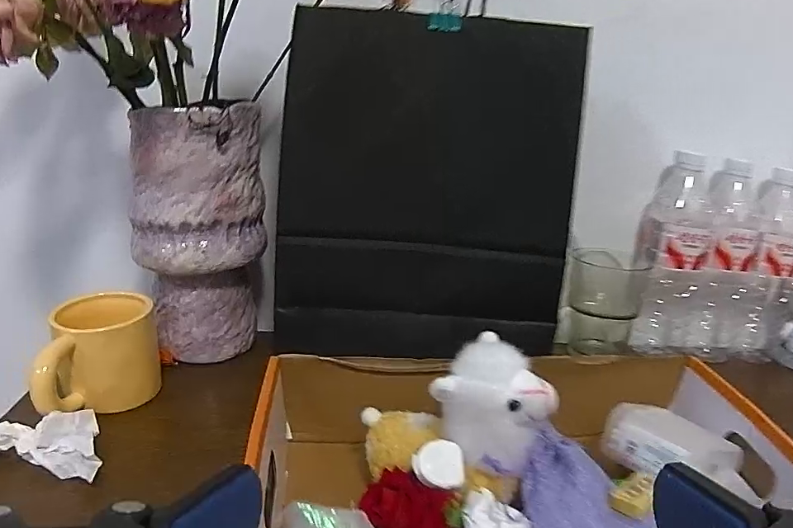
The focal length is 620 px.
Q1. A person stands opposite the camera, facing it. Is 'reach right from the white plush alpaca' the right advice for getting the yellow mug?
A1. yes

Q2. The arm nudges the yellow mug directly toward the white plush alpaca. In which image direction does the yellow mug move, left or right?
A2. right

